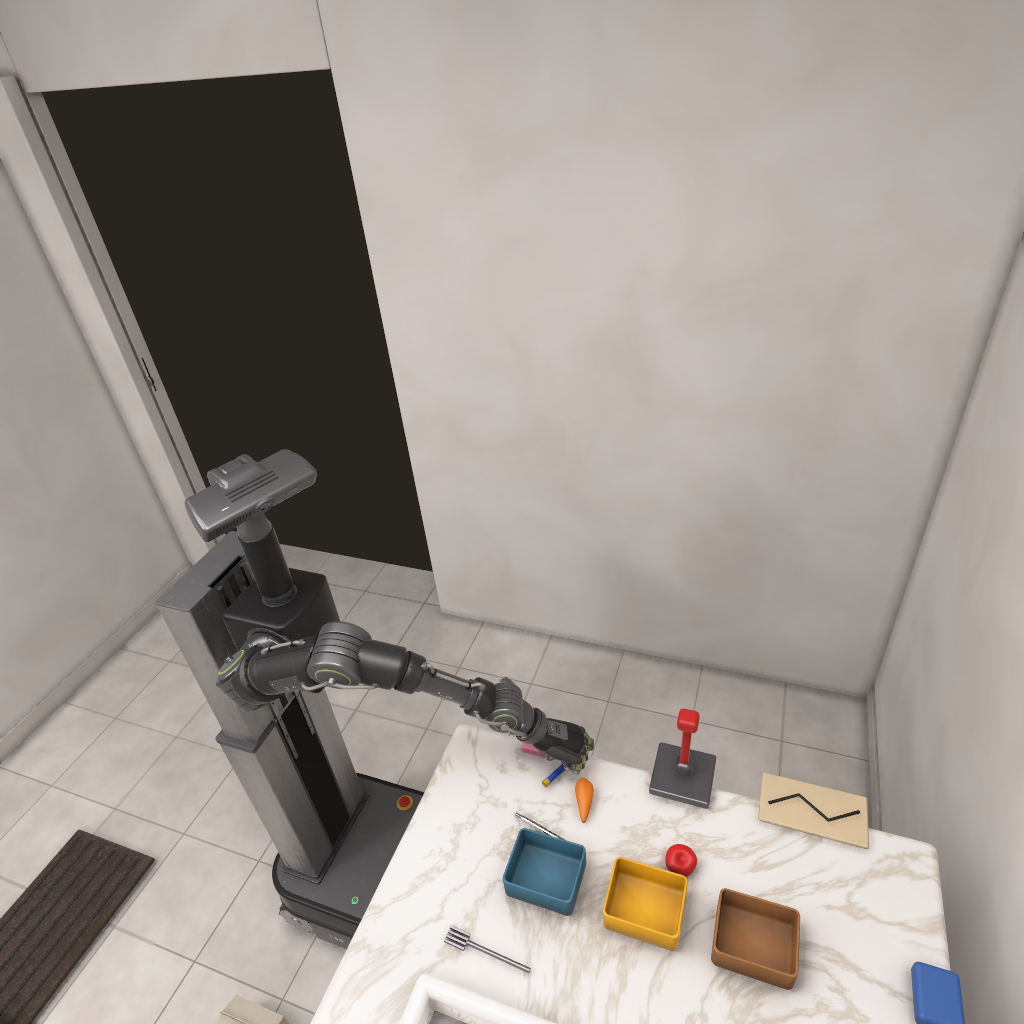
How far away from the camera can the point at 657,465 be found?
2226 millimetres

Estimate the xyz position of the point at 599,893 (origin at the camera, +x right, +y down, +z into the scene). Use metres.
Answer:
(0.147, 0.640, 1.181)

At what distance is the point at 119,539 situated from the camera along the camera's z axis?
2961 millimetres

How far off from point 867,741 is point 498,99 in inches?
89.04

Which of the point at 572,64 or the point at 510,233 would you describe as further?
the point at 510,233

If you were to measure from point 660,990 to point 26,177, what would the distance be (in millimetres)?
2885

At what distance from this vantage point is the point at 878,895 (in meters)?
1.140

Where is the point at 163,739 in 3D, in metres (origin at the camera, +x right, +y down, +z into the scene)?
(-1.299, 0.848, 2.622)

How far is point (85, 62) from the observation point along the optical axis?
6.859ft

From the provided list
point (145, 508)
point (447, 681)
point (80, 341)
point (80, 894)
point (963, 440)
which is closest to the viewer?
point (447, 681)

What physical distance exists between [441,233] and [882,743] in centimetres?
204.7

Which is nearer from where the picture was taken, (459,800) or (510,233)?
(459,800)

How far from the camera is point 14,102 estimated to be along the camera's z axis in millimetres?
2197

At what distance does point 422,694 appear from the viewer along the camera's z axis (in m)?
2.687

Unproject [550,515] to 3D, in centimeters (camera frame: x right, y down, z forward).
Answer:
(13.7, 1.2, 250.0)

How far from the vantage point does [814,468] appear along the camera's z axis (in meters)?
2.048

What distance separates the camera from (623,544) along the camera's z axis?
2462mm

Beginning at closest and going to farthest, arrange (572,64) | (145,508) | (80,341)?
(572,64) → (80,341) → (145,508)

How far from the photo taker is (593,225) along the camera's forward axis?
186.1 cm

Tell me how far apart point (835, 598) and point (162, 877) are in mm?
2310

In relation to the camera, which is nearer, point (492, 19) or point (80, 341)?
point (492, 19)

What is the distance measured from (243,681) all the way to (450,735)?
140.6 centimetres

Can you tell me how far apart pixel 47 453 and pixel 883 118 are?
9.268ft
